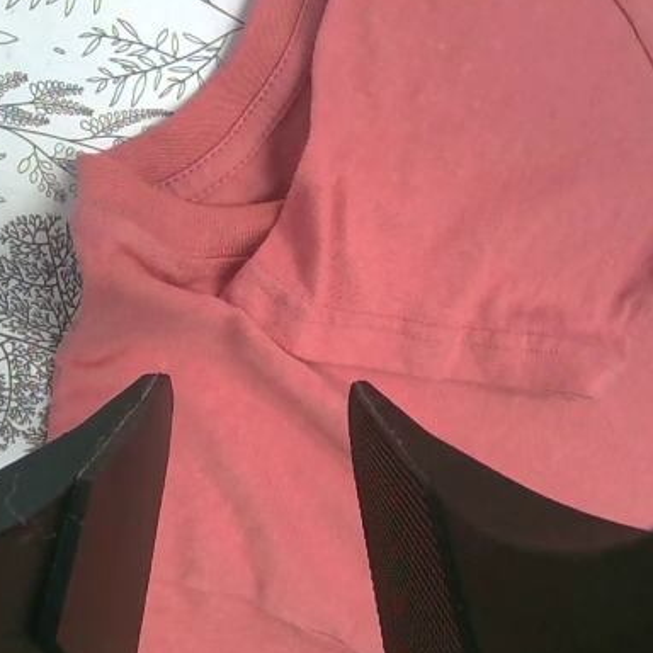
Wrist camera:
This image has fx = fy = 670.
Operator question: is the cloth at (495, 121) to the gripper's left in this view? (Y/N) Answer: N
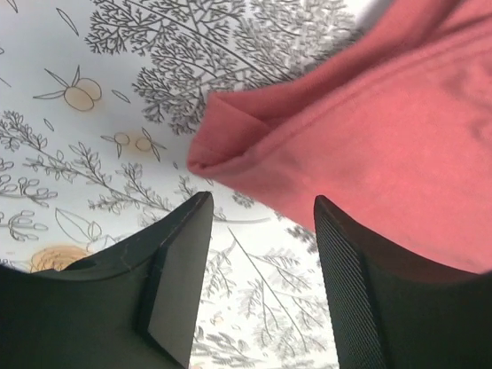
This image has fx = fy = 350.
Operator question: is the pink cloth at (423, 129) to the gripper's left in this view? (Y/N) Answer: N
